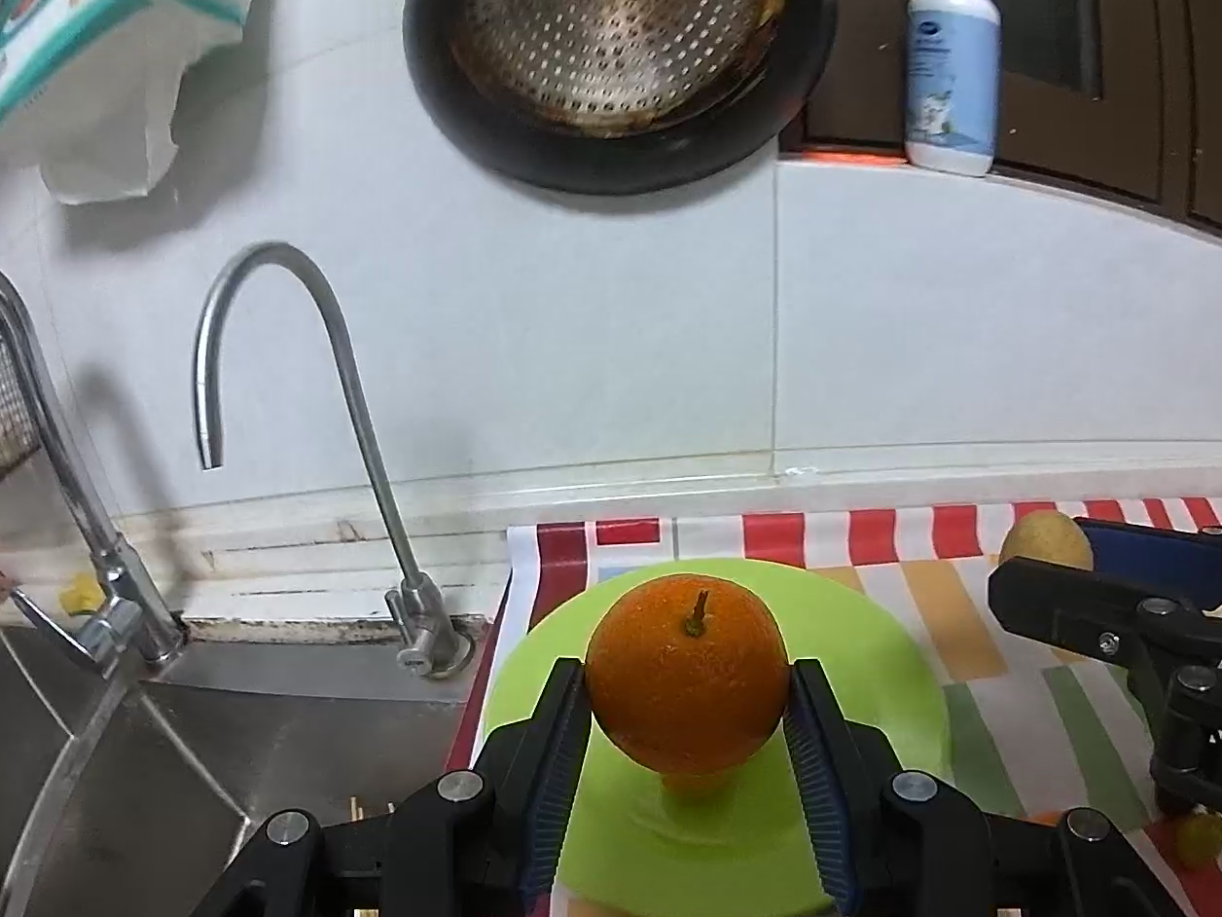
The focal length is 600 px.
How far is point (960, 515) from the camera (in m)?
0.397
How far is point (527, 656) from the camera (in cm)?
29.9
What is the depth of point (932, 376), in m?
0.364
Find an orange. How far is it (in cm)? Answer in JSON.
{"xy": [684, 662], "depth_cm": 9.8}
